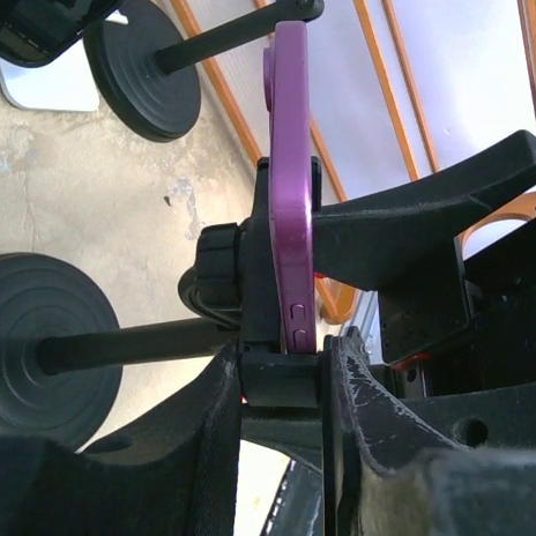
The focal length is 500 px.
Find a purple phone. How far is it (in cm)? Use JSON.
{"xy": [287, 80], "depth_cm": 10.8}
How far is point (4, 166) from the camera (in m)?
0.267
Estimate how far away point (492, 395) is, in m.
0.144
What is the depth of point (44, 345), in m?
0.254
